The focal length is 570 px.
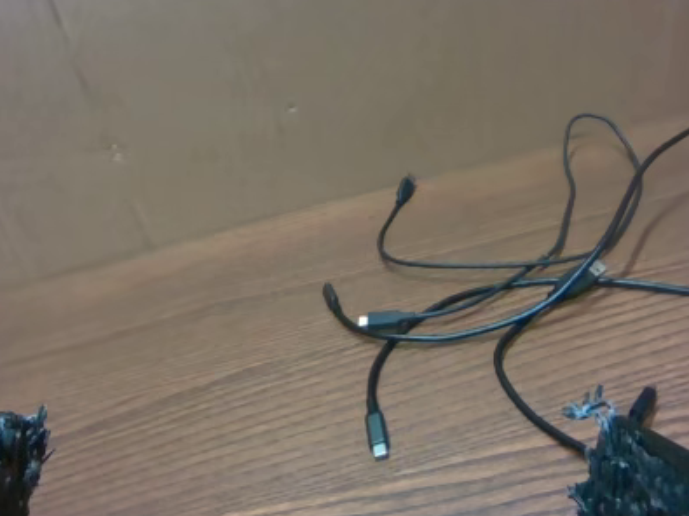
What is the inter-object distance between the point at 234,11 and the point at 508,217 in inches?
12.80

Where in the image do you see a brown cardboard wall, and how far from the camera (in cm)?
(204,65), 55.5 cm

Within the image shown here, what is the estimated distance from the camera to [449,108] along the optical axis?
603 millimetres

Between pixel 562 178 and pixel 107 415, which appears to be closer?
pixel 107 415

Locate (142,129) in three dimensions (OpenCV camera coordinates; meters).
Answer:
(-0.211, -0.134, 0.578)

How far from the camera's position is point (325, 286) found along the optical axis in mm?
475

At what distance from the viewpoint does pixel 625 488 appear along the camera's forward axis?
9.0 centimetres

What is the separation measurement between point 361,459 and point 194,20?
43.4 centimetres

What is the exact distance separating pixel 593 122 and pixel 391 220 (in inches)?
10.41

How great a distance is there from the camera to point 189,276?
0.559m

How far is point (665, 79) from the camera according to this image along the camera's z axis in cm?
61.5

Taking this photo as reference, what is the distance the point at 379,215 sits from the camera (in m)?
0.580

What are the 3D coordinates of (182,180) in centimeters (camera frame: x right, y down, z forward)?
(-17.7, -8.5, 60.7)

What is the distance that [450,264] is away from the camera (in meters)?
0.455

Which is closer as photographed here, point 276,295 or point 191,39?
point 276,295

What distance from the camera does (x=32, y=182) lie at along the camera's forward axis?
23.21 inches

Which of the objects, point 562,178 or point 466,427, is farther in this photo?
point 562,178

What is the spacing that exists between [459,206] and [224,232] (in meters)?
0.259
